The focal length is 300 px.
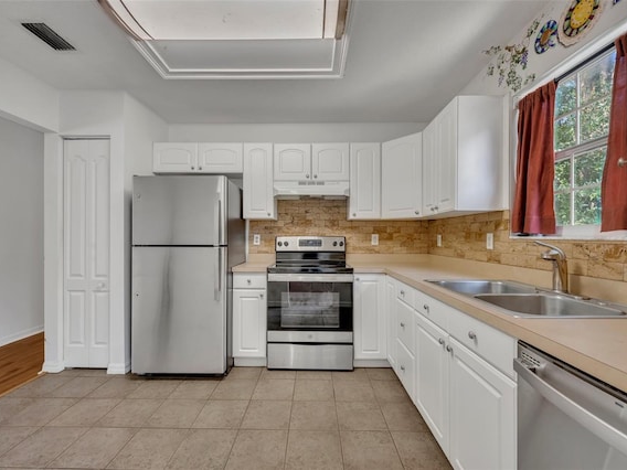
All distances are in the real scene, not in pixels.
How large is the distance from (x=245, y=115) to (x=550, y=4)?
247cm

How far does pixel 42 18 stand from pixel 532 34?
2898 mm

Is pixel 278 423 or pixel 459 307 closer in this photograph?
pixel 459 307

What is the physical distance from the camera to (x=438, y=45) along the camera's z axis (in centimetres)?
198

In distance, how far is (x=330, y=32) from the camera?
178 cm

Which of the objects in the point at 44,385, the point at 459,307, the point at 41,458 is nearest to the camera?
the point at 459,307

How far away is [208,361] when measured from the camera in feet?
8.23

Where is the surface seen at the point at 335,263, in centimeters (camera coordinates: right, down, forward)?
(23, 30, 317)

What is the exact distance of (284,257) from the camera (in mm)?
3172

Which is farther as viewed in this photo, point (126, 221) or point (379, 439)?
point (126, 221)

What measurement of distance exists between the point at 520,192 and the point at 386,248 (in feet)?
5.29

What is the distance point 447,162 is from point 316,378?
2.02m

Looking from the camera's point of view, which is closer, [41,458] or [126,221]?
[41,458]

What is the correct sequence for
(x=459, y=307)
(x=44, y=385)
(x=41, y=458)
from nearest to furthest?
1. (x=459, y=307)
2. (x=41, y=458)
3. (x=44, y=385)

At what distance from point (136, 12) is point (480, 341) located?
2343mm

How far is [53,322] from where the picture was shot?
2.60 metres

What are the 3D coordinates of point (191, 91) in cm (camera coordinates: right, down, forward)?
(-106, -125, 257)

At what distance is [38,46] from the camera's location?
2000mm

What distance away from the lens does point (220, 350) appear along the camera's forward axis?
2.51 metres

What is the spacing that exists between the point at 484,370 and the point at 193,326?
84.8 inches

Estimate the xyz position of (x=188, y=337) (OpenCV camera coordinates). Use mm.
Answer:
(-1062, 865, 2509)

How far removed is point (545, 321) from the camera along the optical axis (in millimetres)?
1042

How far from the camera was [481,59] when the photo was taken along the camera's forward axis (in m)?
2.15
